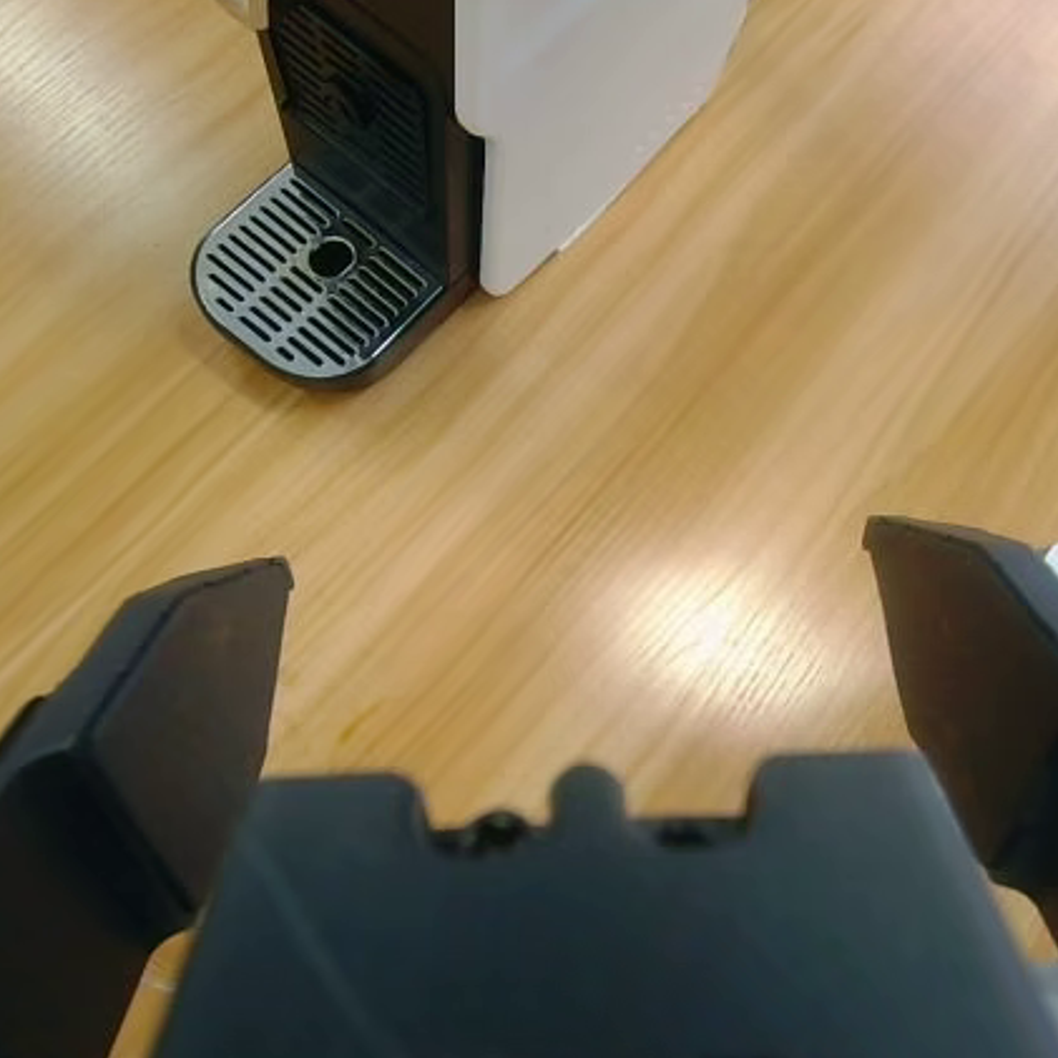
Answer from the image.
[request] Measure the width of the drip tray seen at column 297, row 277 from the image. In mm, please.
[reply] approx. 85 millimeters
